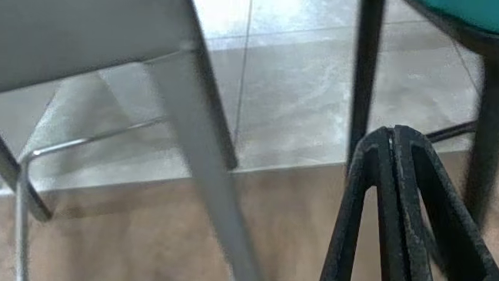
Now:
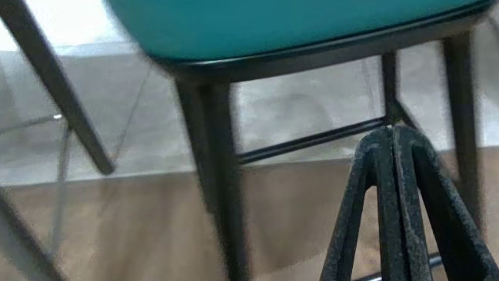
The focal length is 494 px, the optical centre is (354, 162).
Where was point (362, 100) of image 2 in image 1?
[469, 93]
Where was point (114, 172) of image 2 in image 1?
[239, 166]
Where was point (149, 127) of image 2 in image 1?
[262, 122]
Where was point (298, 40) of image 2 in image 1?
out of view
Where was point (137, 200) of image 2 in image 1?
[270, 194]
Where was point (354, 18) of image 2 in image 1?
out of view
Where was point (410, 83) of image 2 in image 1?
out of view
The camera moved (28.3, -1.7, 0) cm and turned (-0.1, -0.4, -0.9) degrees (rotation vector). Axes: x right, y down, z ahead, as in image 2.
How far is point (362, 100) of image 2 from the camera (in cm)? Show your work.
Match in image 1: (469, 93)
Lens distortion: small
With the camera's turn undone = (469, 93) rotated by (0.1, 0.4, 0.9) degrees = (474, 94)
Disparity in x = 474 - 362 = 112 px
Pixels from centre = 474 - 354 = 120 px
Depth = (focal length * move right - pixels from centre * move ahead) / disparity = (494 * 28.3 - 120 * 0) / 112 = (13980.2 - 0) / 112 = 13980.2 / 112 = 124.8 cm
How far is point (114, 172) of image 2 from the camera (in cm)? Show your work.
Match in image 1: (239, 166)
Lens distortion: small
With the camera's turn undone = (239, 166) rotated by (0.1, 0.4, 0.9) degrees = (243, 163)
Disparity in x = 243 - 114 = 129 px
Pixels from centre = 243 - 354 = -111 px
Depth = (focal length * move right - pixels from centre * move ahead) / disparity = (494 * 28.3 - (-111) * 0) / 129 = (13980.2 - 0) / 129 = 13980.2 / 129 = 108.4 cm
